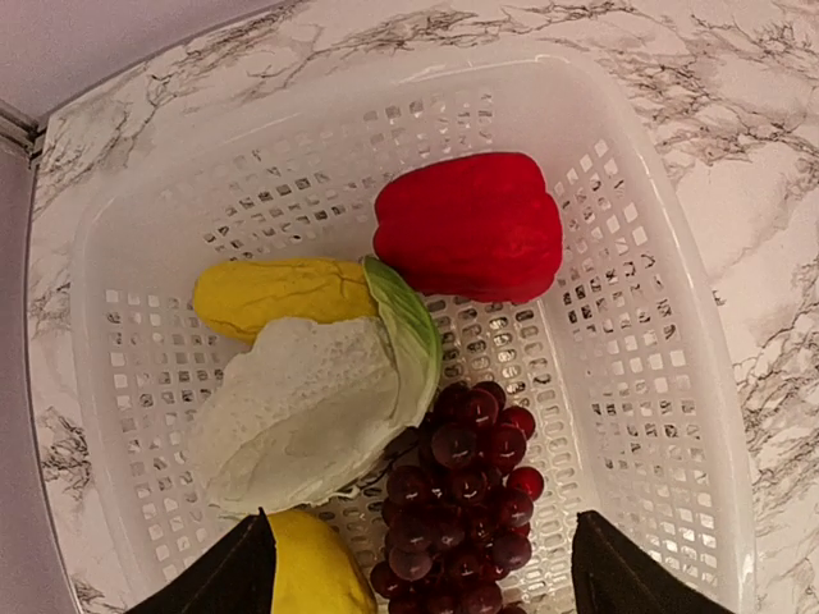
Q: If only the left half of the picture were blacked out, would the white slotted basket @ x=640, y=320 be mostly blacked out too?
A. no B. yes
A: A. no
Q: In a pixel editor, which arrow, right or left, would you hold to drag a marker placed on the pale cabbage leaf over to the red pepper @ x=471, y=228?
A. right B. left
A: A. right
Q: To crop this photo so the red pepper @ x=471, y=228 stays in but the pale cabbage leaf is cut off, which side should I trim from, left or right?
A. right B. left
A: B. left
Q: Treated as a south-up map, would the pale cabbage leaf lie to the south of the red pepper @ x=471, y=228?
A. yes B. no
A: B. no
